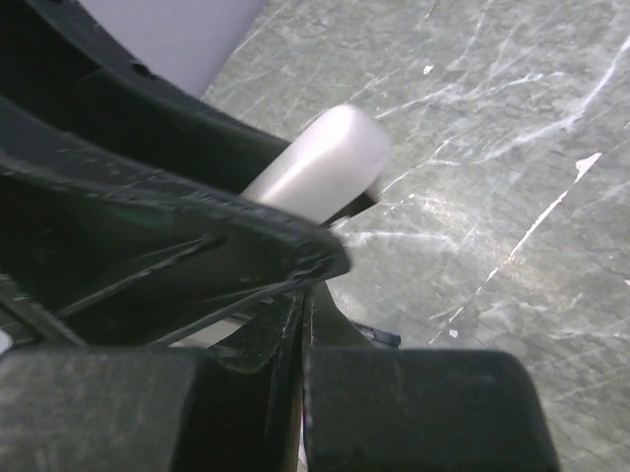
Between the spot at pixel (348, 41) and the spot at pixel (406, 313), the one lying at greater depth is the spot at pixel (348, 41).
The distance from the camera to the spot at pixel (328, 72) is 0.465 m.
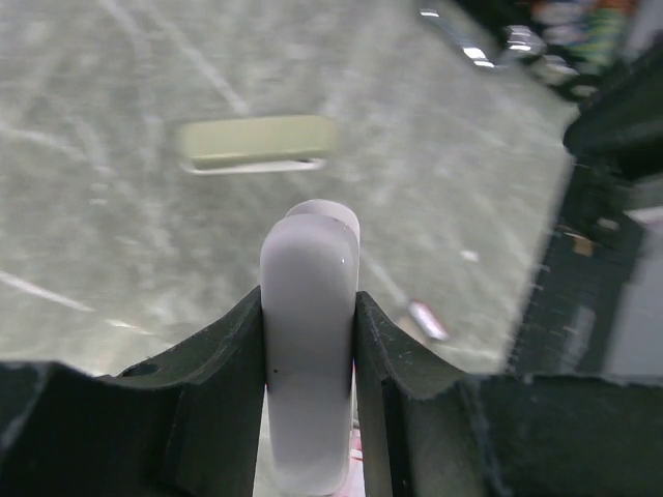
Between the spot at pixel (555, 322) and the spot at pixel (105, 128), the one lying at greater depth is the spot at pixel (555, 322).
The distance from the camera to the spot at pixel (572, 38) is 0.382 m.
